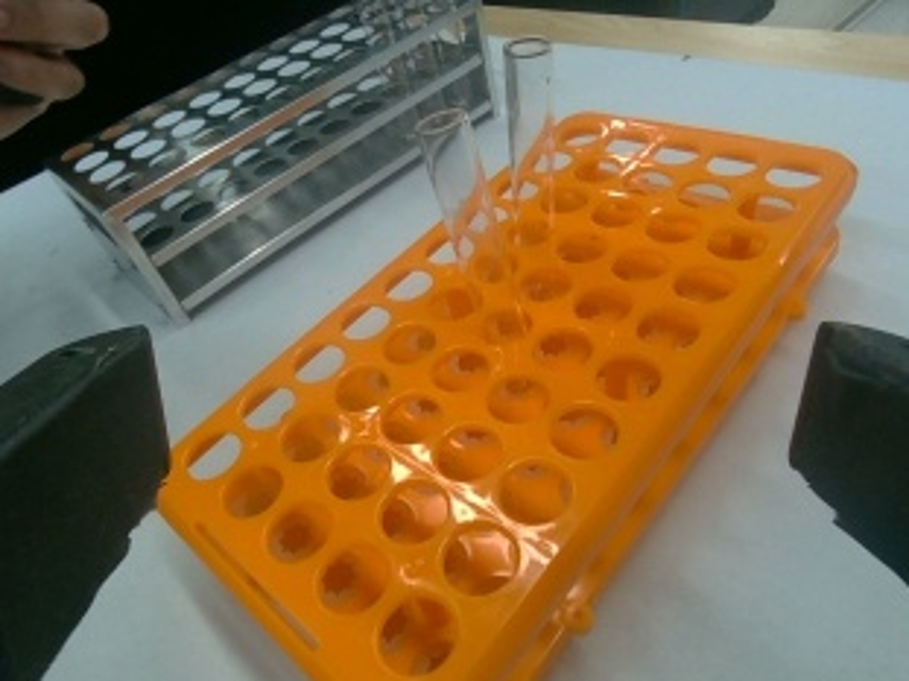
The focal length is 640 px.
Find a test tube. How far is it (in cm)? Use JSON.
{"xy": [530, 51], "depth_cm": 19.1}
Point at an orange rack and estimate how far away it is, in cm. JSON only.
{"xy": [413, 495], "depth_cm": 17.1}
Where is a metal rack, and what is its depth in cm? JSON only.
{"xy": [211, 179], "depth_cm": 31.0}
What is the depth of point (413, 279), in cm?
24.8
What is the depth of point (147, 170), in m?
0.303
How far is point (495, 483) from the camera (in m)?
0.166
